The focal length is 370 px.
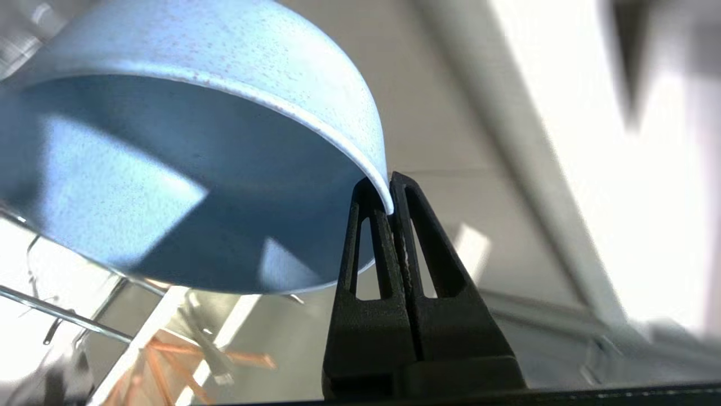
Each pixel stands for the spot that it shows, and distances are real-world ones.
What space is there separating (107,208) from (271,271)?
69 millimetres

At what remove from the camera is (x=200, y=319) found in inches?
15.82

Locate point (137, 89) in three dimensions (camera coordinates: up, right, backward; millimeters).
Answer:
(42, -80, -130)

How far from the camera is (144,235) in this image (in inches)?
5.97

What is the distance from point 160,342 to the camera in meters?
0.37

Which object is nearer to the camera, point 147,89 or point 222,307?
point 147,89

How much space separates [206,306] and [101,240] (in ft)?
0.97

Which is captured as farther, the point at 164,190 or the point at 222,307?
the point at 222,307

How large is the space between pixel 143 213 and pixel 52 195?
0.03 m

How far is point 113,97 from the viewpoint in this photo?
0.13 metres

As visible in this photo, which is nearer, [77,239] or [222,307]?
[77,239]

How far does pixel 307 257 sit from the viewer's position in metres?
0.17

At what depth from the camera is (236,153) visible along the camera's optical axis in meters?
0.17

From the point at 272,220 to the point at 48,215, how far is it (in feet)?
0.27

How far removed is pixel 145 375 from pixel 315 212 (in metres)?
0.31

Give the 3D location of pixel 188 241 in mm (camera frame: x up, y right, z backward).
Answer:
(-16, -77, -163)

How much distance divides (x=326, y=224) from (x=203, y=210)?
5.8 cm

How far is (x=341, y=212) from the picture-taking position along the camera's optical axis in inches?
6.35

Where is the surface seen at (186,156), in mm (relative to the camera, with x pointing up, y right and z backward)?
(22, -77, -162)

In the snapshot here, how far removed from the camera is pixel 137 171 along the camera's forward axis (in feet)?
0.50

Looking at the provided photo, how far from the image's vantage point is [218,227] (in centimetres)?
17.1
